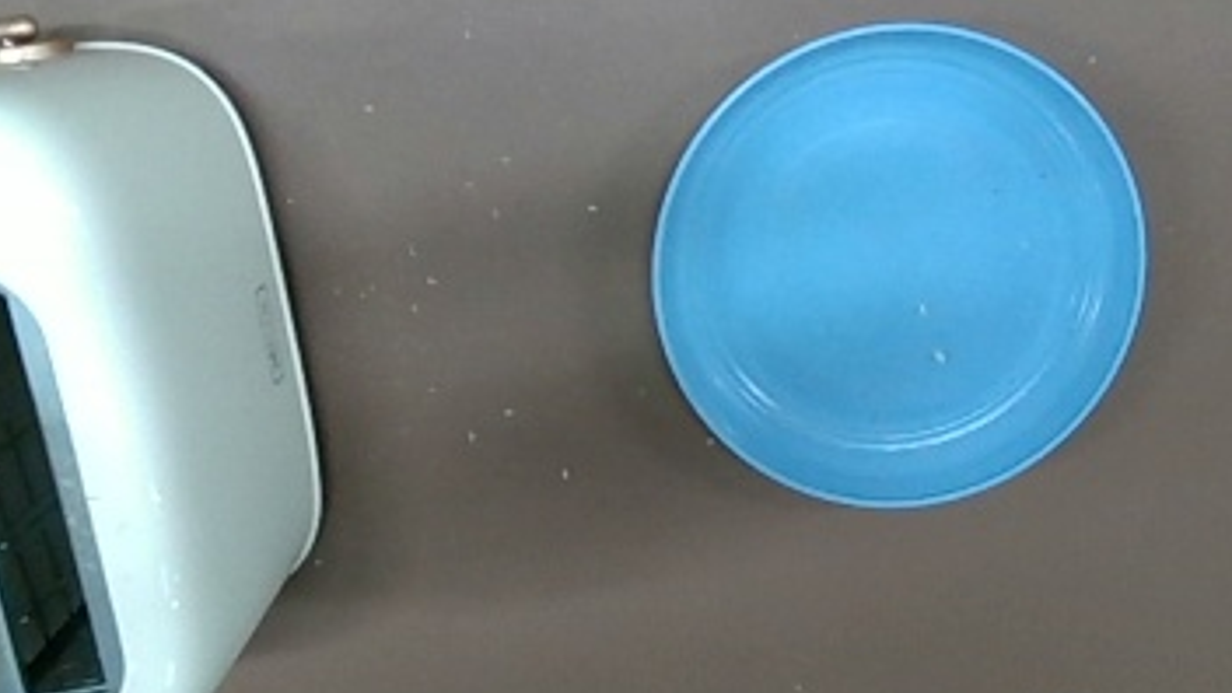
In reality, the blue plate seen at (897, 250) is 19.8 centimeters wide.
